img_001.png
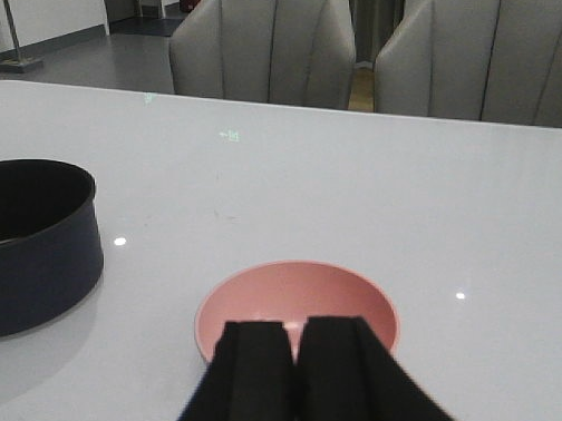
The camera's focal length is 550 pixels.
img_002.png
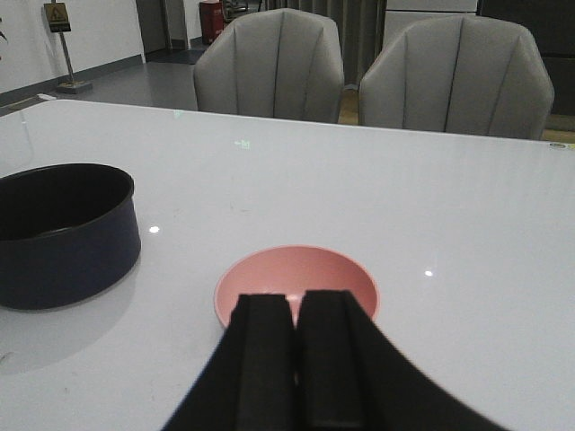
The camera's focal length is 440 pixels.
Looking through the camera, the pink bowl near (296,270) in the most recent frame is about 43cm away.
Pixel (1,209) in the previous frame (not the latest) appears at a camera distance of 54cm.
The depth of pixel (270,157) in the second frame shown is 77cm.
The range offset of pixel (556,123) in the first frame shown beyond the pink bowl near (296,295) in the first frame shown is 73cm.
